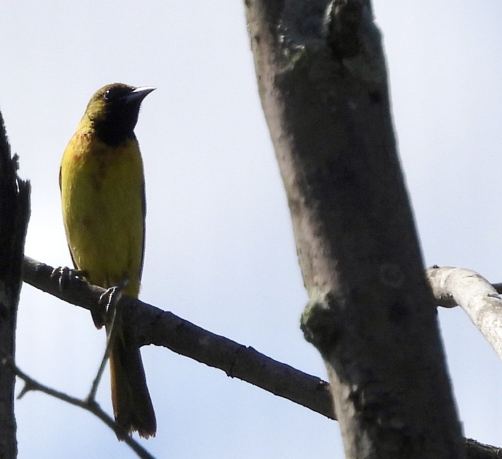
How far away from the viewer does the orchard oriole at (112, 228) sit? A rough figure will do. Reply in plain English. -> About 52 cm.
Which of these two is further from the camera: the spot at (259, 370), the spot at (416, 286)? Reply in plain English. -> I'd go with the spot at (259, 370).
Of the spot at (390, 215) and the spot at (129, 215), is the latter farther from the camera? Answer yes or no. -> Yes
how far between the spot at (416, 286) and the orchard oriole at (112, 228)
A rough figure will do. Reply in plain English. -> 30 cm or so.
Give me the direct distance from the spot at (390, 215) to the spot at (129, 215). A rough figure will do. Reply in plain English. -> Roughly 30 cm.
